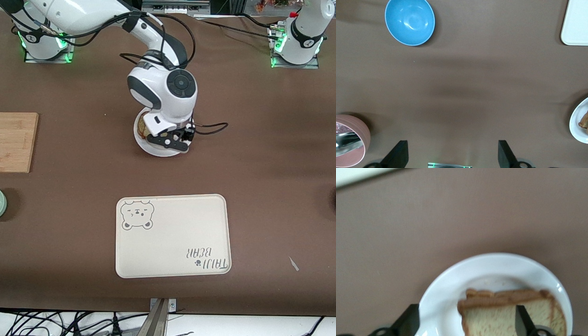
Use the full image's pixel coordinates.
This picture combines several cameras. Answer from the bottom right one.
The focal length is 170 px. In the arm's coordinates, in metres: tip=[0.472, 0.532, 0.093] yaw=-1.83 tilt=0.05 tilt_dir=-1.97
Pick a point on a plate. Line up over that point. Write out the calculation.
Plate: at (448, 295)
Going straight down, the gripper lands at: (469, 282)
Error right in the image ≈ -0.030 m
Error up in the image ≈ -0.018 m
Image right, in the arm's axes = (cos(yaw), sin(yaw)) = (cos(-1.83), sin(-1.83)) = (-0.256, -0.967)
Image up, in the arm's axes = (-sin(yaw), cos(yaw)) = (0.967, -0.256)
Move = error right × image right + error up × image up = -0.030 × (-0.256, -0.967) + (-0.018) × (0.967, -0.256) = (-0.010, 0.034) m
Goal = tip + move = (0.472, 0.532) + (-0.010, 0.034) = (0.462, 0.566) m
Distance to move = √((-0.010)² + 0.034²) = 0.035 m
Lined up already (within 0.02 m)? 0.035 ≥ 0.02, so no
